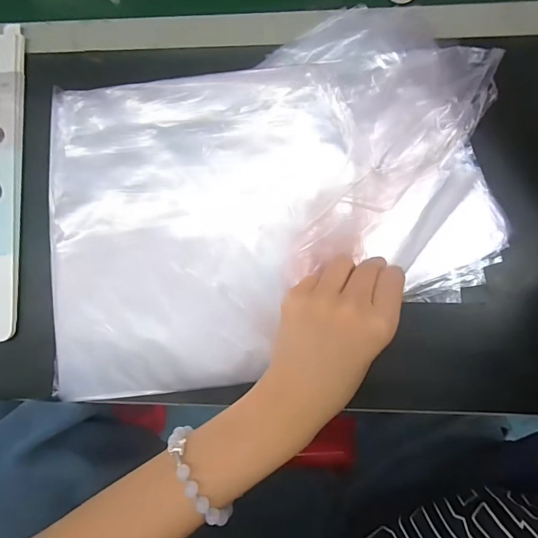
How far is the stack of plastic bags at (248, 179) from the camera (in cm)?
30.6
